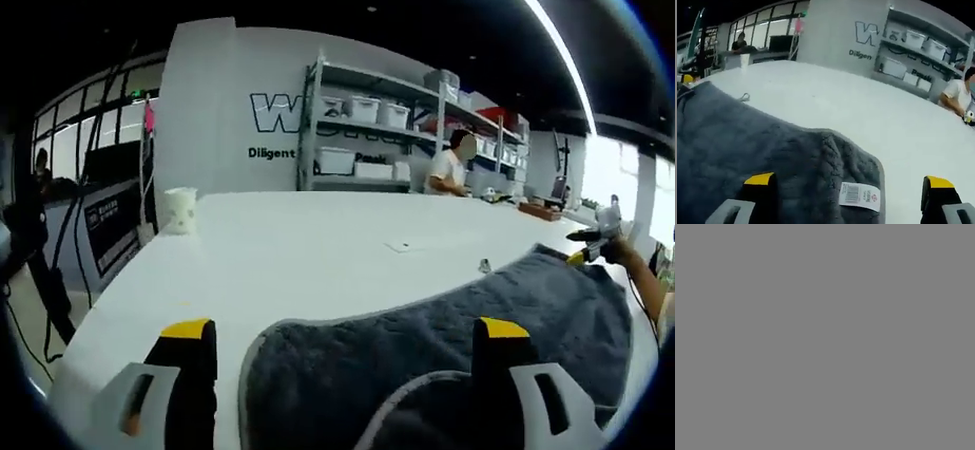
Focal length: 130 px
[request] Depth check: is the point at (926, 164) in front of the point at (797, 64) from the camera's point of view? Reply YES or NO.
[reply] YES
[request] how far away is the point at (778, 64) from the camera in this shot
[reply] around 796 mm
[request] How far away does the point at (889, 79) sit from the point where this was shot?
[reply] around 1821 mm
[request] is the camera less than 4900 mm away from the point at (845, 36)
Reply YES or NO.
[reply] YES
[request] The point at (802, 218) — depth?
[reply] around 88 mm
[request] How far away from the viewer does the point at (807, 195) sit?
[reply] around 112 mm
